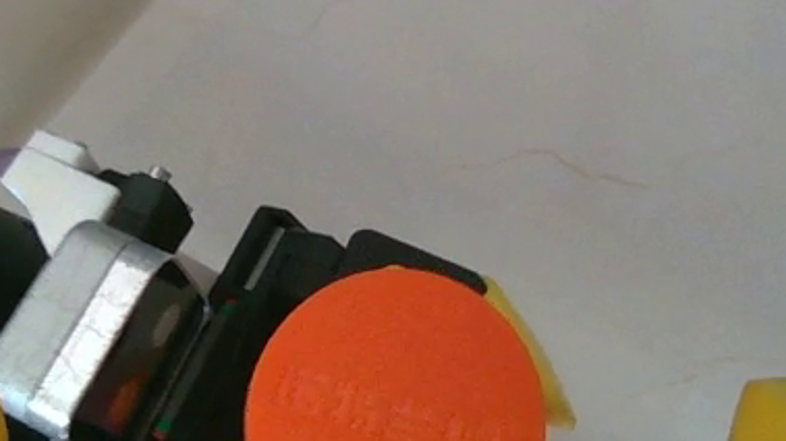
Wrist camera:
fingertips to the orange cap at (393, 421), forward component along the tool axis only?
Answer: It's 0.025 m.
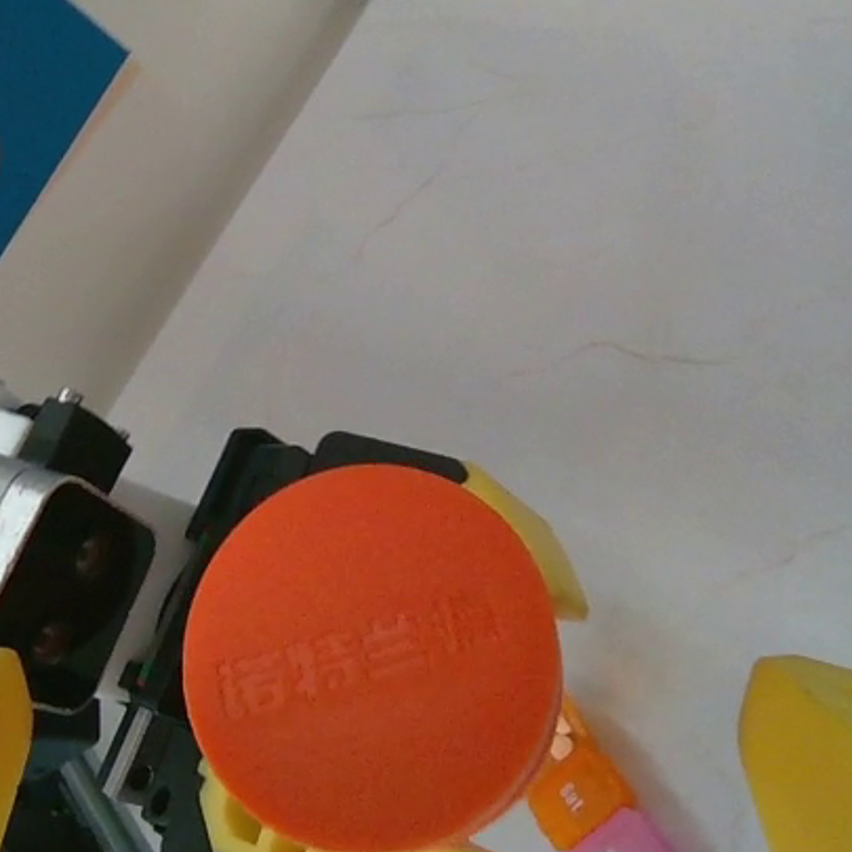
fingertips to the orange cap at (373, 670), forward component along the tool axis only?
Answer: It's 0.008 m.
